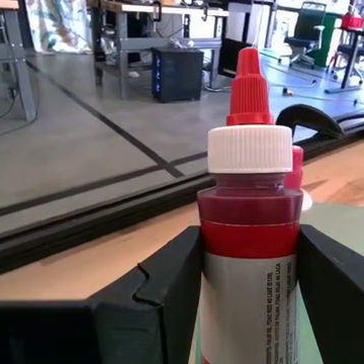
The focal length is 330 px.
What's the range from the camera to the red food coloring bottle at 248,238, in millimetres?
Somewhere near 89 mm.
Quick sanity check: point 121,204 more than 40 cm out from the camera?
No.
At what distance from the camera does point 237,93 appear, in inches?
Close to 3.9 in.
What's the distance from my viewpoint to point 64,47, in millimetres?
It's about 4420 mm away.
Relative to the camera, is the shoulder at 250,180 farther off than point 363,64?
No.
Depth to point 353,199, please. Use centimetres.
About 33.3 cm from the camera.
